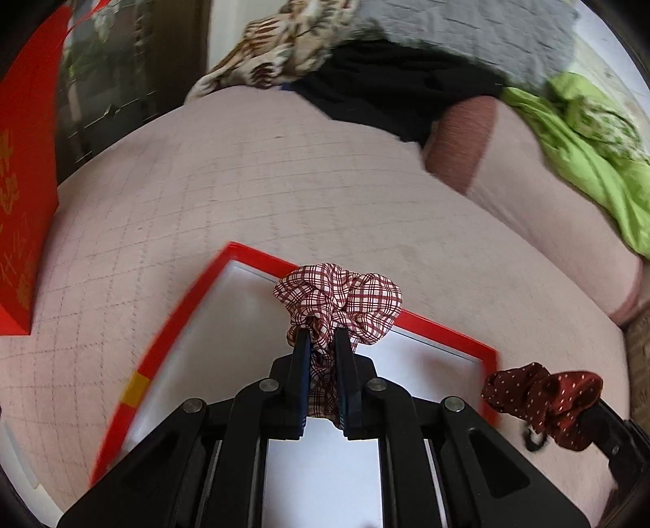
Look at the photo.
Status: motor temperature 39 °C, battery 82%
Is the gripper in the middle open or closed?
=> Closed on a scrunchie
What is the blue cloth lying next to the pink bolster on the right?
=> The cloth next to the pink bolster is bright green, not blue.
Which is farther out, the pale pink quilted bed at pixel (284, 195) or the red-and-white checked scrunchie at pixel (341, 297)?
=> the pale pink quilted bed
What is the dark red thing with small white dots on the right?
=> A polka-dot scrunchie
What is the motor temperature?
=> 39 °C
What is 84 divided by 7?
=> 12
